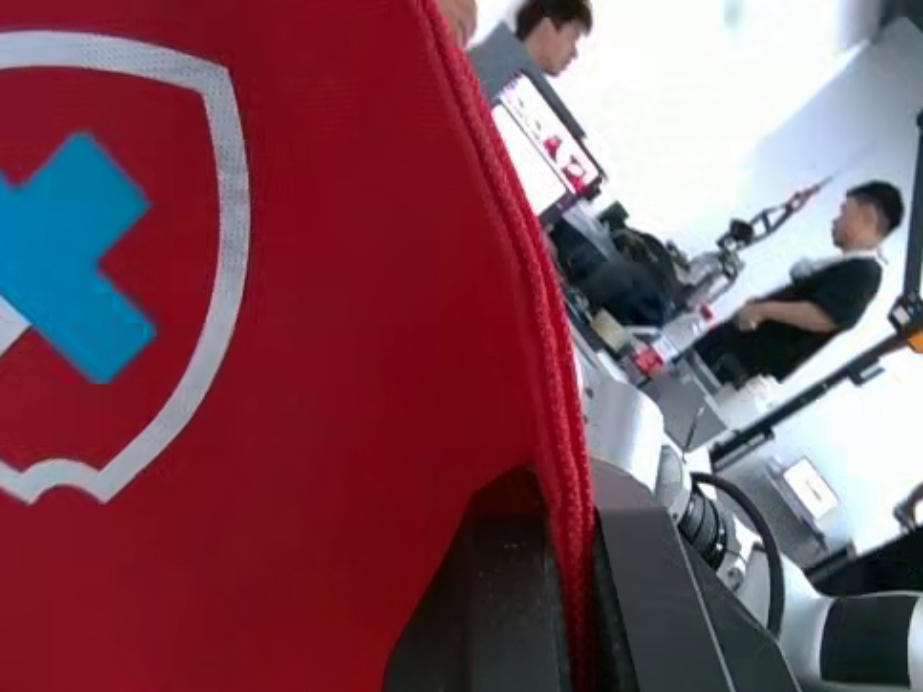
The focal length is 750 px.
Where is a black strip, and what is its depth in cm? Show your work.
Position in the image: (864, 652)
Opposite edges: (864, 682), (870, 597)
Apparent size = √((870 − 864)² + (682 − 597)²) = 85 px
Actual size ≈ 4.3 cm
Distance = focal length × actual size / apparent size = 750 × 4.3 / 85 = 37.9 cm
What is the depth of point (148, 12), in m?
0.10
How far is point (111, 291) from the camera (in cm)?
12.1
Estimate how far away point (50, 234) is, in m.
0.12
